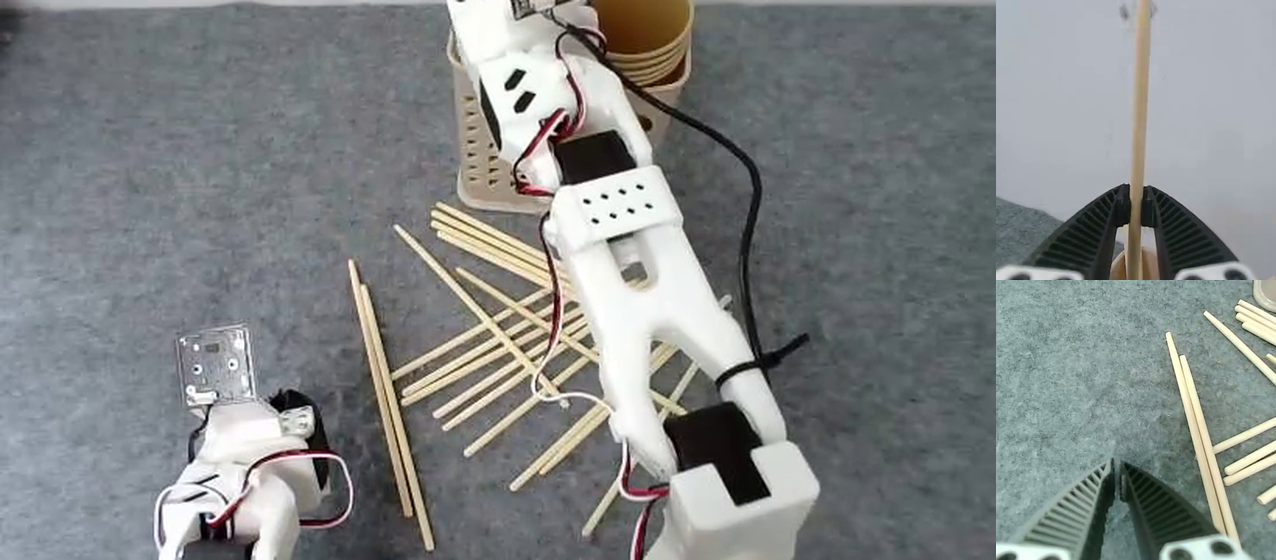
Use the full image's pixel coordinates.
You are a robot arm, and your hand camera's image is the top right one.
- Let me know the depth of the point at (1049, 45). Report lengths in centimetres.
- approx. 28.5 centimetres
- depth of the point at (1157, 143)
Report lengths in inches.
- approx. 11.6 inches
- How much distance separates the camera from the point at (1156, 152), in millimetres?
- approx. 302 millimetres
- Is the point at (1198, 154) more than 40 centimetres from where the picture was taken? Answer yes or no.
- no
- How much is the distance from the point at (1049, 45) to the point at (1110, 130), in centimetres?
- approx. 11.1 centimetres
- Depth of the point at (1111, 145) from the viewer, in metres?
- approx. 0.317 metres
